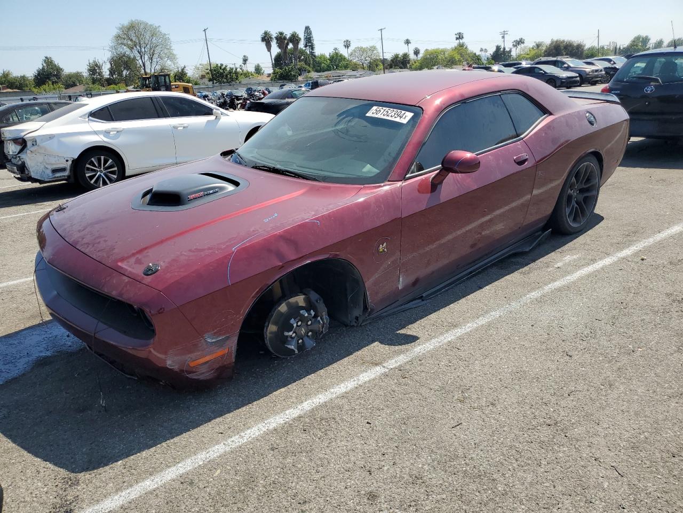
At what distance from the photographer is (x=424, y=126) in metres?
3.56

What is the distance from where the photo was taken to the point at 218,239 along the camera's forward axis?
2.76m

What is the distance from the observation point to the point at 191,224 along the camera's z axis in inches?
115

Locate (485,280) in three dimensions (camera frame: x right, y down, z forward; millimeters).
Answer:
(1148, 193, 4305)

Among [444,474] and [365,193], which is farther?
[365,193]

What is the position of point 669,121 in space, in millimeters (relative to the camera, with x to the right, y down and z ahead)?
(4803, -1978, 7918)

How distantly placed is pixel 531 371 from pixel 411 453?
1007mm

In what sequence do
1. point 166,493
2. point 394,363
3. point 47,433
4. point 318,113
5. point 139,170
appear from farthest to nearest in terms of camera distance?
point 139,170
point 318,113
point 394,363
point 47,433
point 166,493

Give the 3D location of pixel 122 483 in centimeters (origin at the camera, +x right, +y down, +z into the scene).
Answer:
(-95, 99, 236)

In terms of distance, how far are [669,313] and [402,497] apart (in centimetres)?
251

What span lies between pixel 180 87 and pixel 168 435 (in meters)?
32.8

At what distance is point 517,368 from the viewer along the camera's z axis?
10.2 ft

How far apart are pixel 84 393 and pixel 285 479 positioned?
1.38 meters

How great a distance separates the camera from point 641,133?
8.23 meters

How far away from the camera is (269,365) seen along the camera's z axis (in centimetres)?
323

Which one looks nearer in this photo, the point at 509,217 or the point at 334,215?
the point at 334,215

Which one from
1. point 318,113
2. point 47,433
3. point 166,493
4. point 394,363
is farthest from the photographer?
point 318,113

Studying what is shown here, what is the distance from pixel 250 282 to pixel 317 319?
2.02 feet

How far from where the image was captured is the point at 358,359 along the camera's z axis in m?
3.26

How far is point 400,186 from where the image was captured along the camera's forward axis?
3346 mm

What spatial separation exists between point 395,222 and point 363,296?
495 mm

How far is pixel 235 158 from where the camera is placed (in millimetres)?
4125

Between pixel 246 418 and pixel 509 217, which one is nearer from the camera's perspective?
pixel 246 418
